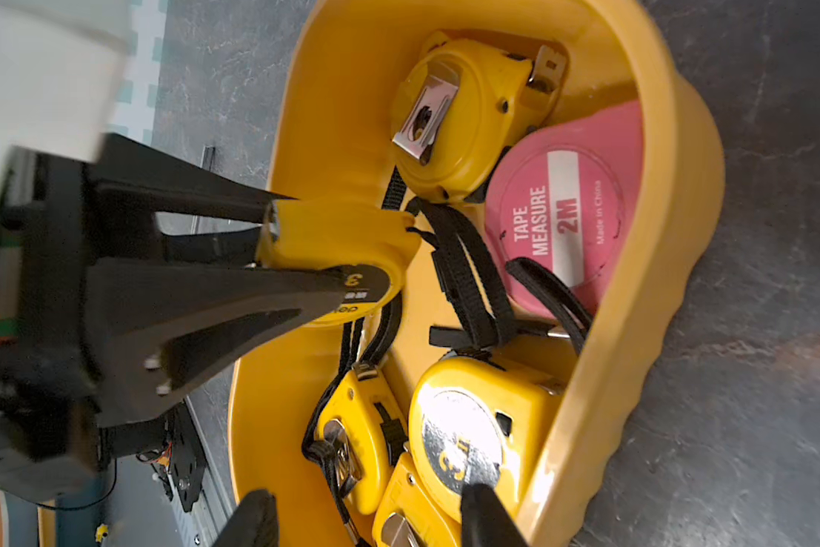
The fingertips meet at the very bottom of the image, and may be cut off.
TCP lateral offset to the pink rounded tape measure:
6 cm right.
TCP to the pink rounded tape measure along tool axis:
8 cm.
